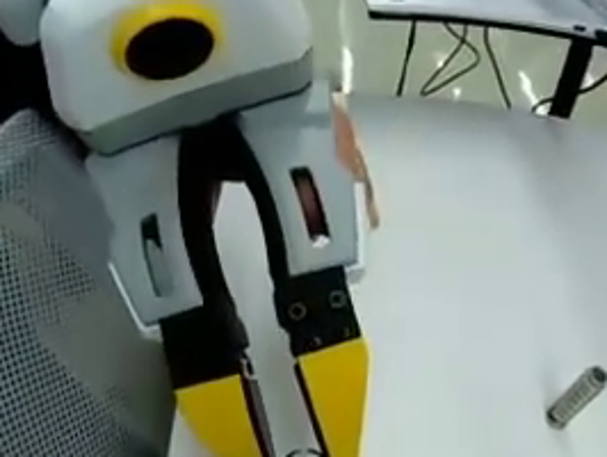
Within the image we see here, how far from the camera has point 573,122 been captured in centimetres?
51.9

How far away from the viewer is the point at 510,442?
0.815ft

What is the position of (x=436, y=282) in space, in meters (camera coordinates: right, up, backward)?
(0.095, -0.036, -0.336)

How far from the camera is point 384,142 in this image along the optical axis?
1.506 feet

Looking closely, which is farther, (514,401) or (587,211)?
(587,211)

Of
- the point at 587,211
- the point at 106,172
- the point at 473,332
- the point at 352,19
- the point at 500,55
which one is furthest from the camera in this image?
the point at 352,19

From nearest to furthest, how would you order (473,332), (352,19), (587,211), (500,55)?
(473,332) < (587,211) < (500,55) < (352,19)

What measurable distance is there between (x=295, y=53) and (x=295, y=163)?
0.118ft

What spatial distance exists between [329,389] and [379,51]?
243.5 cm

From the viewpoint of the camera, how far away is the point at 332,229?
146mm

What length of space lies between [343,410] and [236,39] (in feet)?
0.350

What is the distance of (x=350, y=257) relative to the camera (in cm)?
14.4

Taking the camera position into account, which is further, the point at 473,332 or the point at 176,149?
the point at 473,332

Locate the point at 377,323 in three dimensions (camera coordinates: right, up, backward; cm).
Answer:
(4.9, -6.1, -31.0)

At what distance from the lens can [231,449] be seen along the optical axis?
5.14 inches

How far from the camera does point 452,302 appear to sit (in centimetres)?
32.3

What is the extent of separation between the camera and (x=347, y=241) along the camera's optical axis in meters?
0.145

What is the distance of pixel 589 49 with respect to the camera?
568mm

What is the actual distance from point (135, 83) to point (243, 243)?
0.249m

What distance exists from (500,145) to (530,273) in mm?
174

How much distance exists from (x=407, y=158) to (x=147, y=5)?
0.367 metres

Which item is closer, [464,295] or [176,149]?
[176,149]

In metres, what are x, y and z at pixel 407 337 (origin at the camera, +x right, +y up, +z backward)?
(0.068, -0.069, -0.302)
